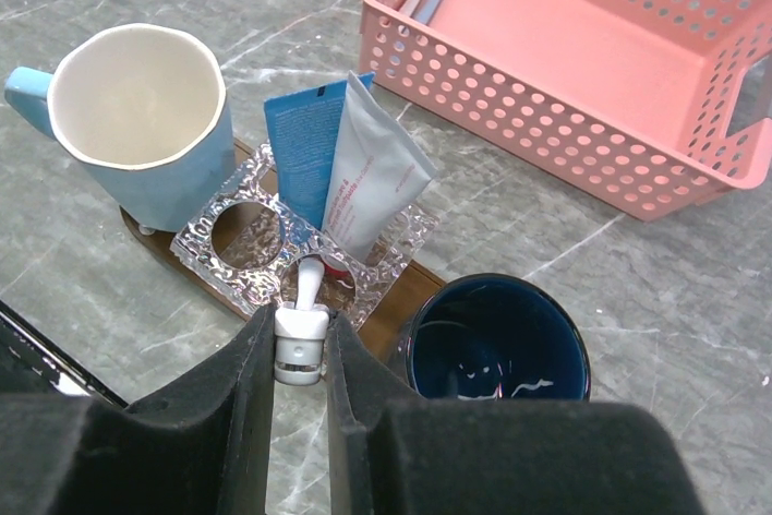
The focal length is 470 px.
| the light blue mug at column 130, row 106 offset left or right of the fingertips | left by 0.101 m |
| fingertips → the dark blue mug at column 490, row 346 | 0.187 m |
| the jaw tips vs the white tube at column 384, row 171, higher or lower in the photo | lower |
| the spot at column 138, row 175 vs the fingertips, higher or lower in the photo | higher |
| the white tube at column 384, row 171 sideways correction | right by 0.031 m |
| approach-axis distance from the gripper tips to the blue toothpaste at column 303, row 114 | 0.087 m |
